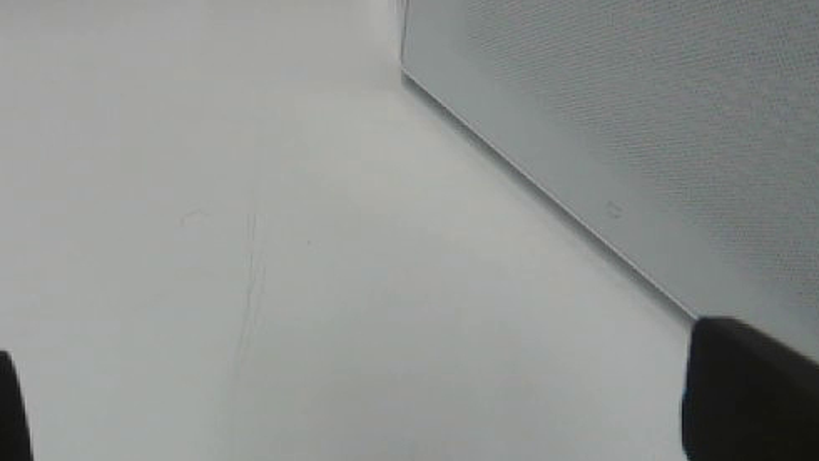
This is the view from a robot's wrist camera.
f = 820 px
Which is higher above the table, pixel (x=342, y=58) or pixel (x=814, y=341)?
pixel (x=814, y=341)

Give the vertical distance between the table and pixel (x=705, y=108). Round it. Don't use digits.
twelve centimetres

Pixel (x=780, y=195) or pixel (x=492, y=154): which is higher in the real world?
pixel (x=780, y=195)

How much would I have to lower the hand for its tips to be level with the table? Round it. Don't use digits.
twenty-five centimetres

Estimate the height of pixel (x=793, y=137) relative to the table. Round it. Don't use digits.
thirteen centimetres

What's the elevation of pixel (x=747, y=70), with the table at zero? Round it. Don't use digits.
fifteen centimetres

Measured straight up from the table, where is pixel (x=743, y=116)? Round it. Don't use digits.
thirteen centimetres

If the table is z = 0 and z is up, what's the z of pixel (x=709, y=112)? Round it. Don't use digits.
twelve centimetres

